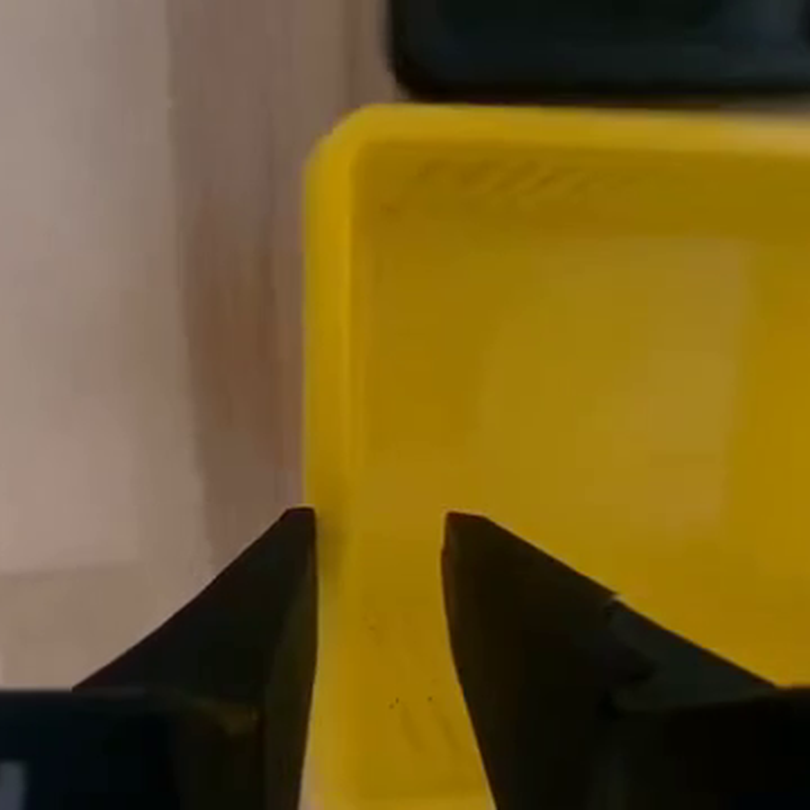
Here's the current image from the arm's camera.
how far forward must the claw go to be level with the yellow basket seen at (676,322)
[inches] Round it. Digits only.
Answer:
4
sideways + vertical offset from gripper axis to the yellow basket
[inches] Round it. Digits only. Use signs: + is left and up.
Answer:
[-3, 0]
